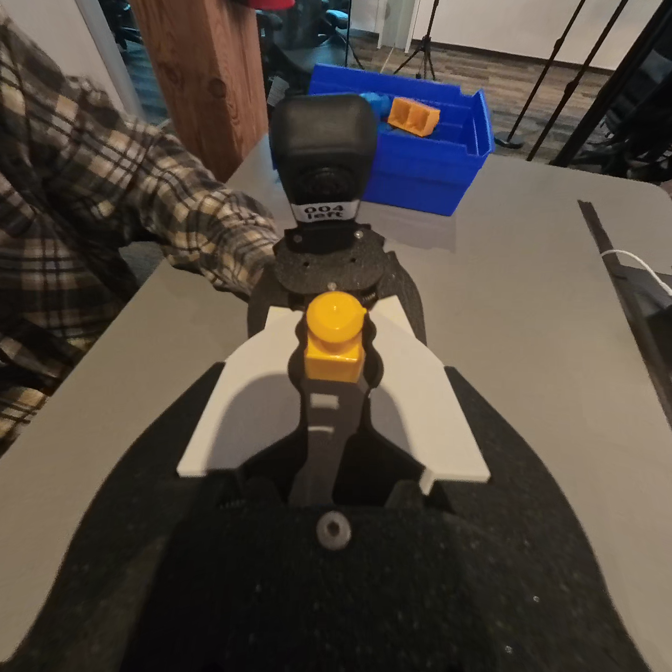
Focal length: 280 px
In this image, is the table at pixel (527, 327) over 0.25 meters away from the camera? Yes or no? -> Yes.
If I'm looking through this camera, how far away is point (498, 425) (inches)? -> 2.9 inches.
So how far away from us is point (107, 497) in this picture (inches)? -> 2.2 inches.
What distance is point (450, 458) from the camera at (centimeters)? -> 6.6 centimeters.
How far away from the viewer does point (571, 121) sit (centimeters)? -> 266.5 centimeters.
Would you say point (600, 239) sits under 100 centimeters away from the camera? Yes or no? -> Yes.
